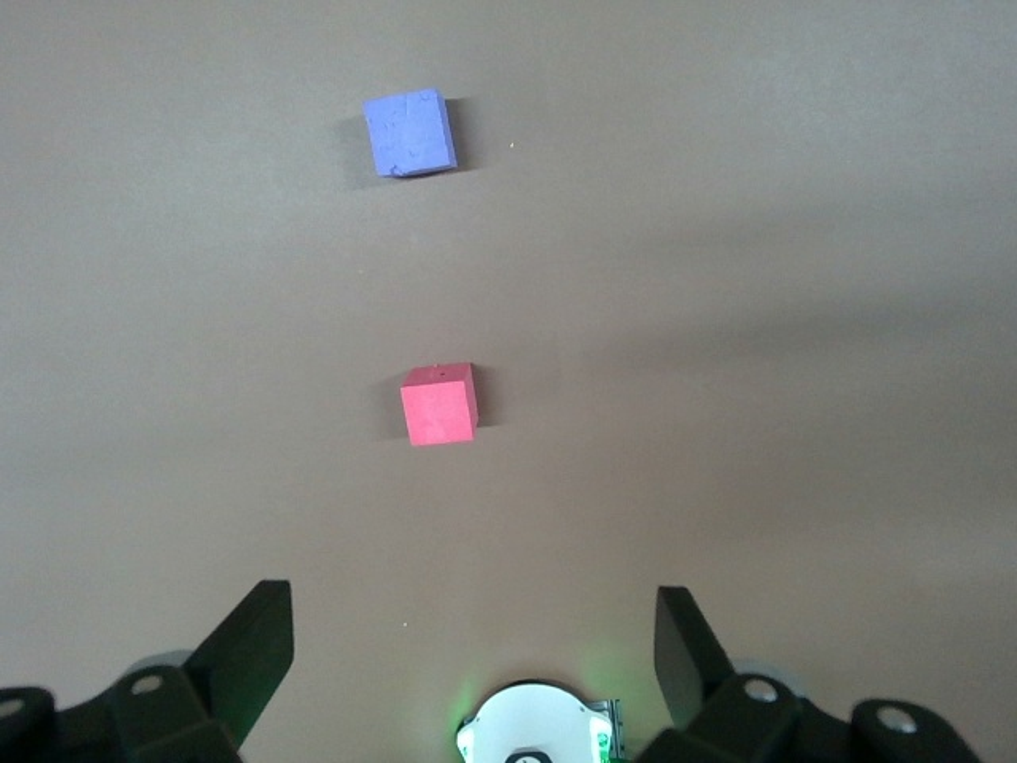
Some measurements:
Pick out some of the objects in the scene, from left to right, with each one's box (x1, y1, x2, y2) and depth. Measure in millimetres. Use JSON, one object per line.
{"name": "blue cube", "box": [364, 89, 458, 176], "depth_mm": 497}
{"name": "pink cube", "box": [400, 362, 478, 447], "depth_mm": 566}

